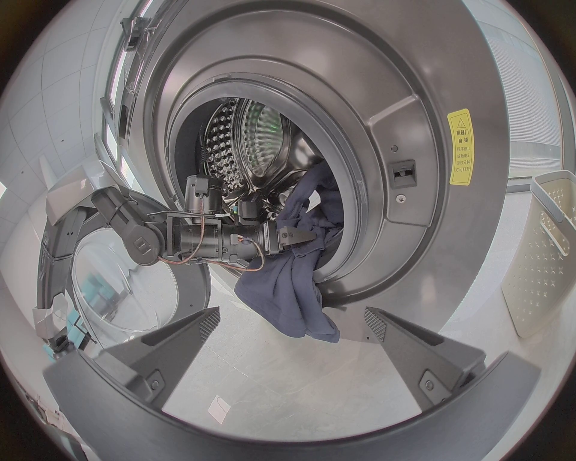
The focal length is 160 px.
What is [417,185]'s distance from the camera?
0.323ft

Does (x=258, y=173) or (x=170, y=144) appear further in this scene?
(x=258, y=173)

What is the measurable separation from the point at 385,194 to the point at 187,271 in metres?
0.39

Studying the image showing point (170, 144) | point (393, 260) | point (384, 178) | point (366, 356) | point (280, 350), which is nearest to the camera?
point (384, 178)

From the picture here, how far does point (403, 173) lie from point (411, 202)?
0.03m

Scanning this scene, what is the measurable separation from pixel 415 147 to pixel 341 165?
0.192ft

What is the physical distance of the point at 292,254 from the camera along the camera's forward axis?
0.850ft

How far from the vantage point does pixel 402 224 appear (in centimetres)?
12.6

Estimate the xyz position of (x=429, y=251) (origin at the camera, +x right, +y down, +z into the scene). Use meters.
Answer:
(0.140, 0.021, 0.122)

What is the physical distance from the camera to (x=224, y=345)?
20.86 inches

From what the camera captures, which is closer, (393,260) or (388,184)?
(388,184)

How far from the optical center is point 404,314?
0.20 metres

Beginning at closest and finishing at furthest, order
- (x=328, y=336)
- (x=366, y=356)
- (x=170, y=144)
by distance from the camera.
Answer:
(x=170, y=144), (x=328, y=336), (x=366, y=356)

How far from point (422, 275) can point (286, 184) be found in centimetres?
44.1

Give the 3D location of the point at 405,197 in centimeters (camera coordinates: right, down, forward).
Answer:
(9.7, -2.7, 11.0)

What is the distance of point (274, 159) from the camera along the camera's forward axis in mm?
445

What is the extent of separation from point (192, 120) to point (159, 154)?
12.7 centimetres

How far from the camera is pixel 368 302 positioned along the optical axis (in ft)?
0.72

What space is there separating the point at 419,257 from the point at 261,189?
51.3 centimetres

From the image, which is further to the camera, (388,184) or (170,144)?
(170,144)

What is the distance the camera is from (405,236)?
13.0cm

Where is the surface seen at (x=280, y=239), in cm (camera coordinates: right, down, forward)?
(-1.3, 1.2, 22.2)

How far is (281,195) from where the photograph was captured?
545 millimetres
